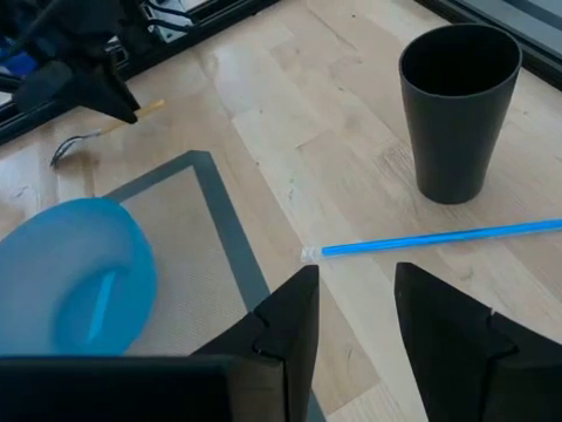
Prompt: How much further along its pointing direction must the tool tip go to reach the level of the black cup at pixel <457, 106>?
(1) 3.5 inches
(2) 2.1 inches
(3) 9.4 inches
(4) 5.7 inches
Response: 4

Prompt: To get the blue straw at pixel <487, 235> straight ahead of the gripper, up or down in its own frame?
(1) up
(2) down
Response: 2

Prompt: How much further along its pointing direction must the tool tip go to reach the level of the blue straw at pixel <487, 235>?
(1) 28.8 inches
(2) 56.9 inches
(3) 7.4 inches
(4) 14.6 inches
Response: 3

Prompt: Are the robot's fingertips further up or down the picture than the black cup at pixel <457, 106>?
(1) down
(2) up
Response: 1

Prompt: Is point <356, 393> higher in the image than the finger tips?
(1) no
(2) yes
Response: 1

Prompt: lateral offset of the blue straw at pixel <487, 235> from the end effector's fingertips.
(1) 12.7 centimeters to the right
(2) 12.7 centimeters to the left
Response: 1

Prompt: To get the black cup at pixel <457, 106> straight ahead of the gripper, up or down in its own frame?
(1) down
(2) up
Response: 2

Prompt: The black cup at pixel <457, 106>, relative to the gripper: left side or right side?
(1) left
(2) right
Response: 2

